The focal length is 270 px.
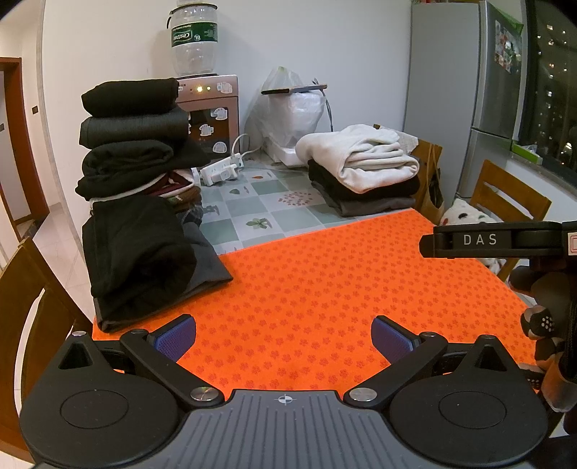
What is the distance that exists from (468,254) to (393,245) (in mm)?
466

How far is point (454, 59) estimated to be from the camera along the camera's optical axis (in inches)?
36.58

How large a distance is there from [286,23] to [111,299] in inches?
49.81

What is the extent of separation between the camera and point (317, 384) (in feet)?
1.057

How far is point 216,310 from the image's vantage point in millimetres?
422

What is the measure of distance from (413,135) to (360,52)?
60.1 cm

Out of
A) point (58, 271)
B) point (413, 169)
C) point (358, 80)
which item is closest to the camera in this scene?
point (413, 169)

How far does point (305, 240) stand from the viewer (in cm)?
58.5

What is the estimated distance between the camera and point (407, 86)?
129.9 cm

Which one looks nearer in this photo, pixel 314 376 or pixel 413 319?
pixel 314 376

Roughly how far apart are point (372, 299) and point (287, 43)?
116.4 centimetres

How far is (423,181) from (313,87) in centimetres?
68.1

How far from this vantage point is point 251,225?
2.101ft

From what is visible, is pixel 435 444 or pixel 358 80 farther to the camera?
pixel 358 80

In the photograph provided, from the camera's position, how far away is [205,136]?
0.889m

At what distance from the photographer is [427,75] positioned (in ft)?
3.756

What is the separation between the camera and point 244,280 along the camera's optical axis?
0.482m

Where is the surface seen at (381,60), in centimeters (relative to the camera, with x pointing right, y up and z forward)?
(52.9, 106.3, 115.4)

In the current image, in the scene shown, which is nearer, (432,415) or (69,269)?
(432,415)

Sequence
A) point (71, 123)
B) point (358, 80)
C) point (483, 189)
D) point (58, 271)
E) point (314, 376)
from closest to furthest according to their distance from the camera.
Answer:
point (314, 376) < point (71, 123) < point (483, 189) < point (358, 80) < point (58, 271)

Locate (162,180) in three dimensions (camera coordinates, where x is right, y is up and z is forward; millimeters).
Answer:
(-241, 141, 481)

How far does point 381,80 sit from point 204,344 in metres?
1.547

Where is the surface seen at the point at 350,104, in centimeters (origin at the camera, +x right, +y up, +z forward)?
(34.6, 78.8, 126.0)
